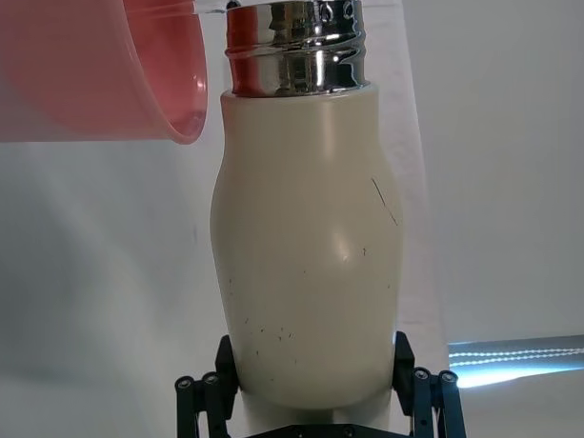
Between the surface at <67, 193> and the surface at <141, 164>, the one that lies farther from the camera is the surface at <141, 164>.
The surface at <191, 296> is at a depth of 13.7 inches.
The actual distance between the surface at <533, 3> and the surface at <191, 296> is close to 29.0 inches.
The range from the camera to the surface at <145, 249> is 10.3 inches.
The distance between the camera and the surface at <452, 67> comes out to 26.0 inches.
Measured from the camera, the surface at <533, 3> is 25.2 inches away.
